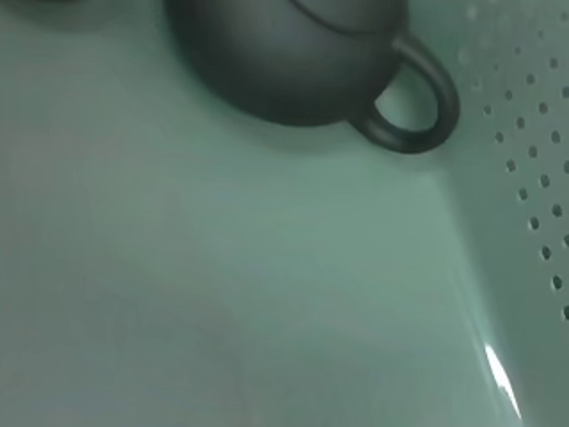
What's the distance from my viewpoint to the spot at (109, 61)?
323 mm
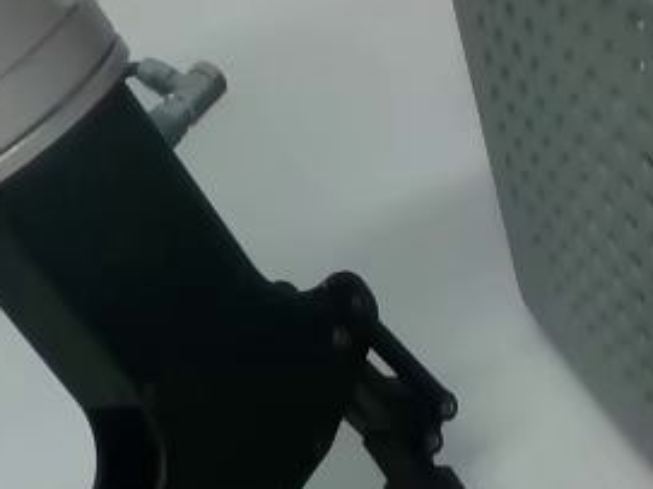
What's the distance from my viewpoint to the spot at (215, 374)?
286 mm
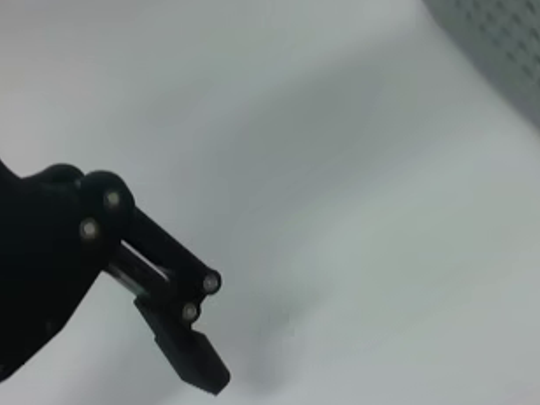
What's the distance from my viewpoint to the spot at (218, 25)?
509 mm
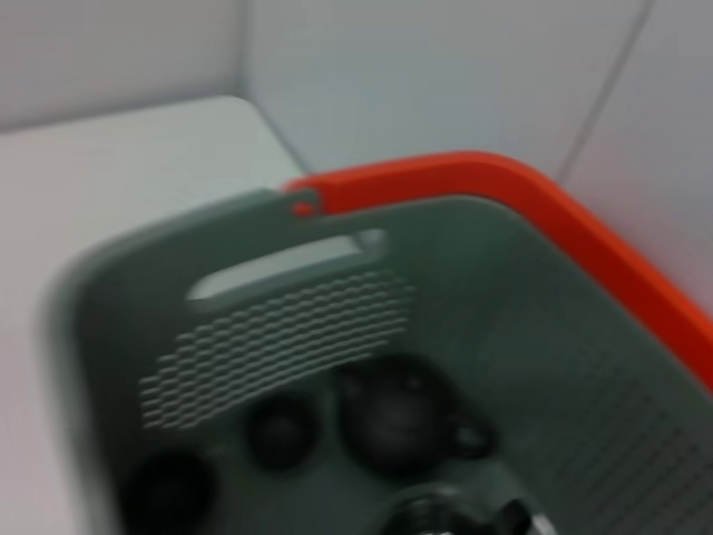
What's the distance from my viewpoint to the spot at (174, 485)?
421 mm
